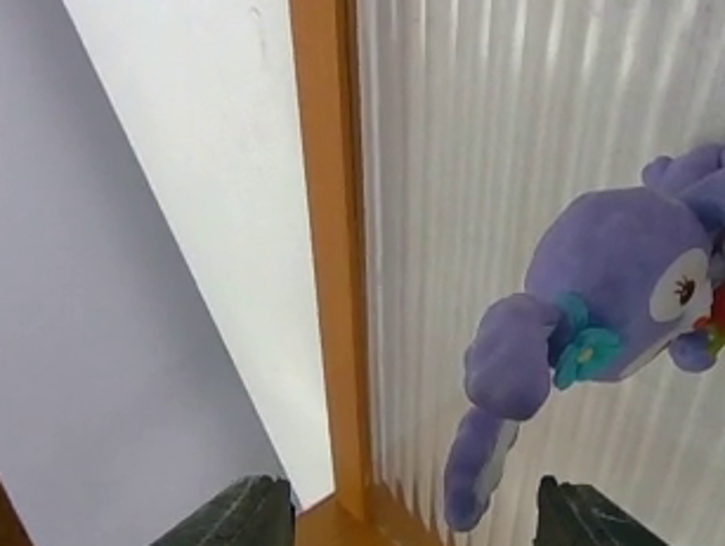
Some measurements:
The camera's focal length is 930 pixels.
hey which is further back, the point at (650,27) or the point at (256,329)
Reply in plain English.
Of the point at (650,27) and the point at (256,329), the one with the larger depth is the point at (256,329).
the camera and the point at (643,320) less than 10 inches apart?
Yes.
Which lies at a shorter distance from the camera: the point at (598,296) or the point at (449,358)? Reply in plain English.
Out of the point at (598,296) and the point at (449,358), closest to the camera is the point at (598,296).
